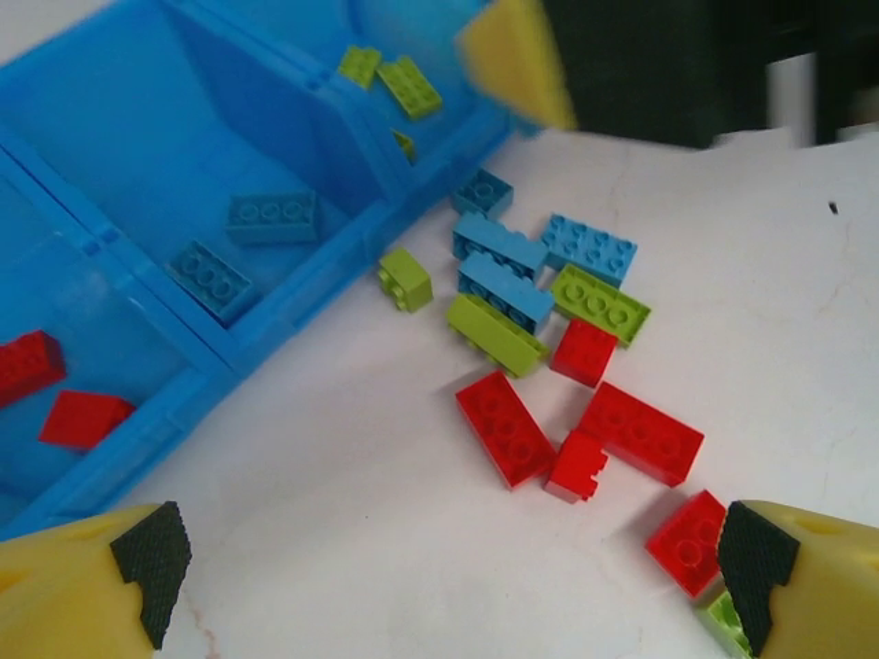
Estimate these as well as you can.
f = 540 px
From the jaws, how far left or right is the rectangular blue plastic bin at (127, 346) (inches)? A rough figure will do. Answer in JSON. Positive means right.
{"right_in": -9}
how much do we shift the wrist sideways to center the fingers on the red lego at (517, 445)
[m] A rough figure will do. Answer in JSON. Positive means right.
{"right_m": 0.04}
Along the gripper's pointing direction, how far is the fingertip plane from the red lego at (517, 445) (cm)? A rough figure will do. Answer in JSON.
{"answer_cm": 18}
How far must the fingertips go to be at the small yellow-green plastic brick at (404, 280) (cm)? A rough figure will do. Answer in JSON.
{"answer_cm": 26}
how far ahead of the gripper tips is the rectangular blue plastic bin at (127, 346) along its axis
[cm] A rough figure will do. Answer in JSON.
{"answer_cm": 25}
